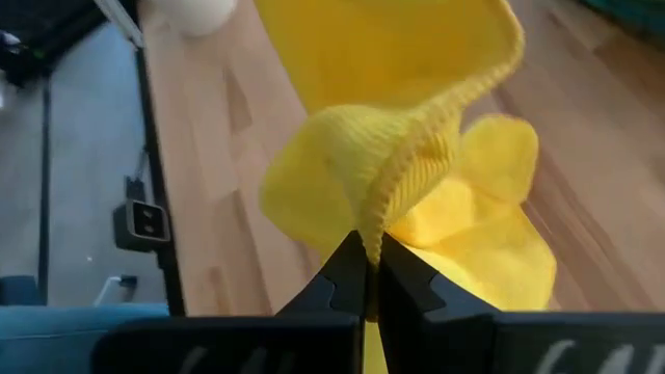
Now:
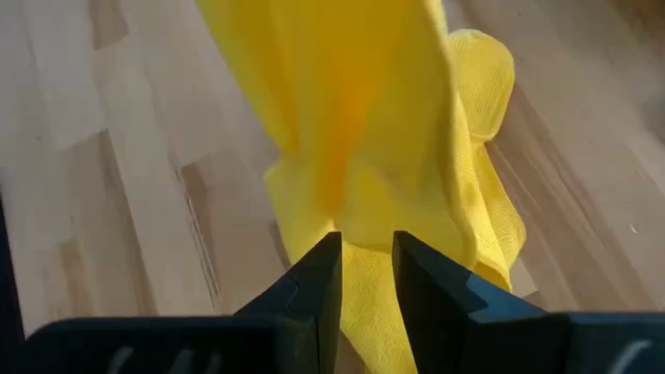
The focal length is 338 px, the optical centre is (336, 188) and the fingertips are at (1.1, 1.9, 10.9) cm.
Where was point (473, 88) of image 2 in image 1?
[504, 161]
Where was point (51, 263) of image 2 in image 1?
[204, 281]
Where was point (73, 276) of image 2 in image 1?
[218, 291]
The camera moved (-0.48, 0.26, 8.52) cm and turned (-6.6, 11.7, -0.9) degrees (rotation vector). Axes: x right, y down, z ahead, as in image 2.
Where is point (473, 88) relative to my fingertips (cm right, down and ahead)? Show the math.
Same point in image 1: (504, 161)
Lens distortion: small
Without the rotation = (504, 161) rotated by (6.6, -11.7, 0.9) degrees = (427, 127)
Shift in x = 427 - 473 = -46 px
Pixels from centre = 427 - 336 = 91 px
Depth = (focal length * move right - pixels from centre * move ahead) / shift = (338 * (-0.48) - 91 * 8.52) / (-46) = (-162.24 - 775.32) / (-46) = -937.56 / (-46) = 20.4 cm
Right of the camera = (x - centre x) * depth / focal length = (473 - 336) * 20.4 / 338 = 8.3 cm
Down from the camera = (y - centre y) * depth / focal length = (88 - 188) * 20.4 / 338 = -6.0 cm
Offset = (right, down, depth) - fingertips = (8.3, -6.0, 20.4) - (1.1, 1.9, 10.9) = (7.2, -7.9, 9.5) cm
Between the fingers? no
